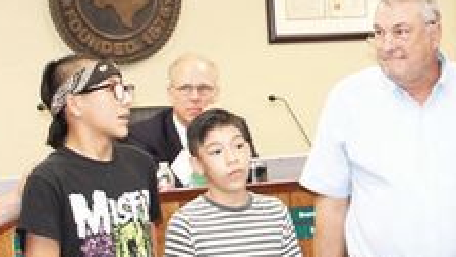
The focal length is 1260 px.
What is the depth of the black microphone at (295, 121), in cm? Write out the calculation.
Edges: (269, 93), (312, 144)
True size parallel to the image plane ~ 35.8 cm
Size in pixels = sqrt((312 - 269)**2 + (144 - 93)**2) = 67 px
Depth = focal length * true size / size in pixels = 1260 * 35.8 / 67 = 673.3 cm
